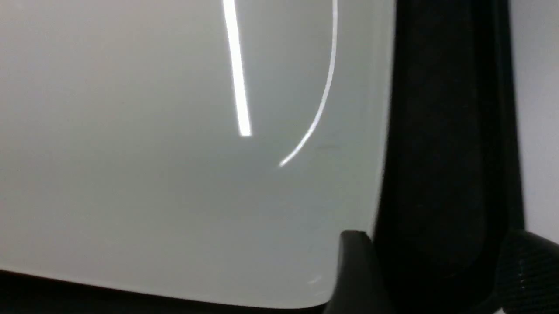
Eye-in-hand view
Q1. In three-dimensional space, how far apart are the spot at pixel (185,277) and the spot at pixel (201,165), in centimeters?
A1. Looks like 5.0 cm.

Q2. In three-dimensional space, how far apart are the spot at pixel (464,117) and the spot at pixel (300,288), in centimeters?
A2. Looks like 9.9 cm.

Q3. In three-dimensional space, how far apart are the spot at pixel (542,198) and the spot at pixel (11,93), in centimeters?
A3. Looks like 24.8 cm.

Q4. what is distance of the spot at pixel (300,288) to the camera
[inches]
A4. Roughly 6.6 in from the viewpoint.

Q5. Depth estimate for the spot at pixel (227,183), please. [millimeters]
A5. Approximately 176 mm.

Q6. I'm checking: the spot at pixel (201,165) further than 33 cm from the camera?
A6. No.

